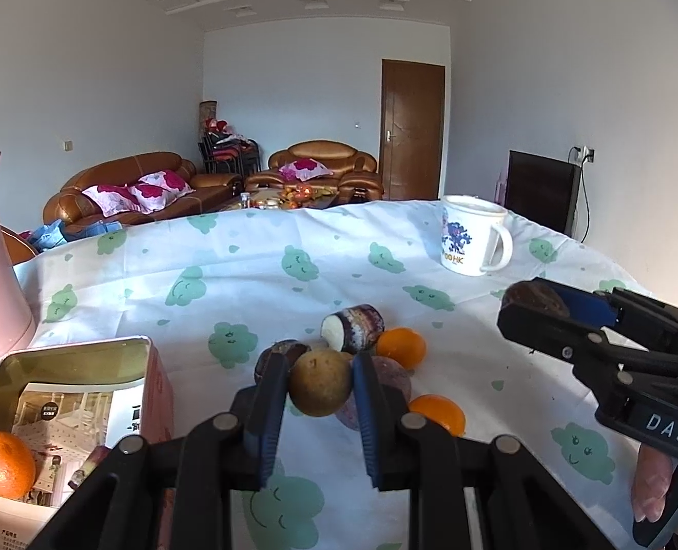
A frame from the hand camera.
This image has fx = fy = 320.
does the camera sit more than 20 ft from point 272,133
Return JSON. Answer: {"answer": false}
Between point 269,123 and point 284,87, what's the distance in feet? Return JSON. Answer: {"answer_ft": 1.9}
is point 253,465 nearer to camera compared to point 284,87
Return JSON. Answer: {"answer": true}
